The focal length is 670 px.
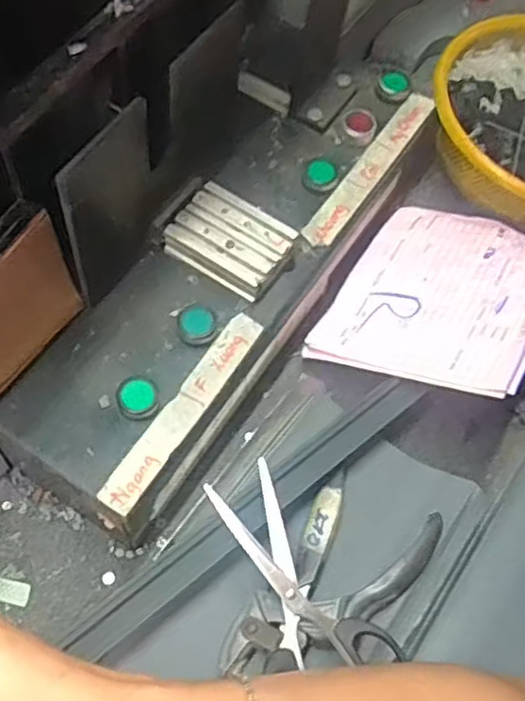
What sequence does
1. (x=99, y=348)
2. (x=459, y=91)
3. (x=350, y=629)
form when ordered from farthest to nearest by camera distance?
(x=459, y=91) > (x=99, y=348) > (x=350, y=629)

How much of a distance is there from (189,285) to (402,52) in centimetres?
39.4

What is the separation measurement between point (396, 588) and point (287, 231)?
0.259 metres

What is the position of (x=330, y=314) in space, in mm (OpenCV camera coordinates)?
(55, -27, 572)

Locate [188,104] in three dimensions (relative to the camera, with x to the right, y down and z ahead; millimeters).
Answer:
(-56, -175, 505)

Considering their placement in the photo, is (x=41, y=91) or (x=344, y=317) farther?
(x=344, y=317)

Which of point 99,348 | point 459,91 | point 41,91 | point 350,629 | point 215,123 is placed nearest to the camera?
point 41,91

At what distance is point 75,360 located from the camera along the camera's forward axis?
457 millimetres

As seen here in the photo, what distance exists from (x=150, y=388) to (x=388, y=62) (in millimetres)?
467

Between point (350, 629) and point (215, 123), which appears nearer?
point (350, 629)

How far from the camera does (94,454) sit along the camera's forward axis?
1.404ft

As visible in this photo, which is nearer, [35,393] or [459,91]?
[35,393]

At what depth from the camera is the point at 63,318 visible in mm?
459

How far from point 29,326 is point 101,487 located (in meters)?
0.117

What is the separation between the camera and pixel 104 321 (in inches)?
18.76

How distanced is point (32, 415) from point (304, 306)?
0.233 meters

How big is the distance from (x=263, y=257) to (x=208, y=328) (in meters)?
0.065

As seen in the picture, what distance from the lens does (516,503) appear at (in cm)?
53.5

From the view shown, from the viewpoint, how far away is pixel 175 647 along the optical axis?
0.420 m

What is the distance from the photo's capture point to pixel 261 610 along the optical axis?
0.425m

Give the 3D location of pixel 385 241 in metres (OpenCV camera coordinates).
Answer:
(0.107, -0.093, 0.616)

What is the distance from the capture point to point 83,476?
1.375ft

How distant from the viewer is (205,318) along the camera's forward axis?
1.551 ft
